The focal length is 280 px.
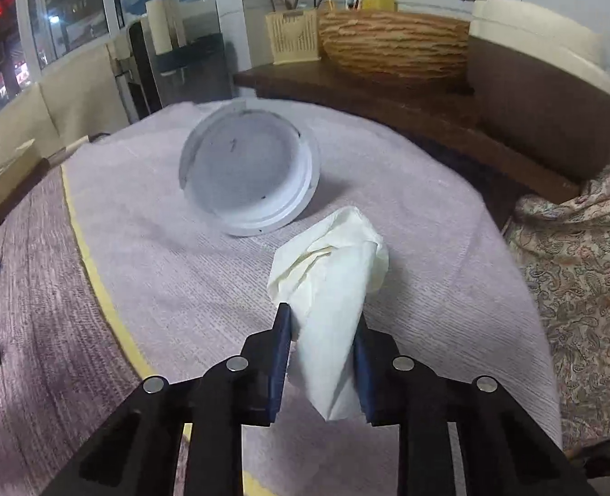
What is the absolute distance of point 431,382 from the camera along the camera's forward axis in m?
0.067

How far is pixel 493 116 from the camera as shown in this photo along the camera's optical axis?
264 mm

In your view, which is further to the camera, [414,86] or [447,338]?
[414,86]

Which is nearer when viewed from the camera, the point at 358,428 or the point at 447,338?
the point at 358,428

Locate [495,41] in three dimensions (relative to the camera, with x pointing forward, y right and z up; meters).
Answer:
(0.194, 0.212, 0.233)

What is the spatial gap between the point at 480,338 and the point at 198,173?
202mm

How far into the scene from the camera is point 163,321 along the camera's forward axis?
6.30 inches

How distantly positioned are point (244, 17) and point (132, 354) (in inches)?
32.04

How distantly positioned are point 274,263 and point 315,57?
2.395ft

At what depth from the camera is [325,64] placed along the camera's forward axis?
585 mm

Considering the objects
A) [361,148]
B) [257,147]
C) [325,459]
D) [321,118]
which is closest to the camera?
[325,459]

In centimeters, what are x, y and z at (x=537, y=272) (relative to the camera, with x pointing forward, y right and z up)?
(30.7, 34.2, -4.0)

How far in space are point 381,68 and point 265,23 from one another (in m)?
0.455

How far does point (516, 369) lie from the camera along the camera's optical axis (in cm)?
11.0

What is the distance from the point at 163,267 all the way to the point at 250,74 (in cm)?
61.7

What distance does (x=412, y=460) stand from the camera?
0.142ft

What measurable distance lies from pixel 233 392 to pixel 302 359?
3.8 cm

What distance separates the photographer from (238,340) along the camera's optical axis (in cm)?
14.8

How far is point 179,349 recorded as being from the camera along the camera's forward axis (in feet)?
0.481

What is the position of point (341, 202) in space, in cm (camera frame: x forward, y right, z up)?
(21.0, 2.8, 3.5)

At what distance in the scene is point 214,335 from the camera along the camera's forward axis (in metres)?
0.151

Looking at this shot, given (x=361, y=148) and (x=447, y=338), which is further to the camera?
(x=361, y=148)

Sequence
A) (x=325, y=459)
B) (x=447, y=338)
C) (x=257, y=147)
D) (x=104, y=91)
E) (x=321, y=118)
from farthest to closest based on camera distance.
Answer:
(x=104, y=91) > (x=321, y=118) > (x=257, y=147) > (x=447, y=338) > (x=325, y=459)
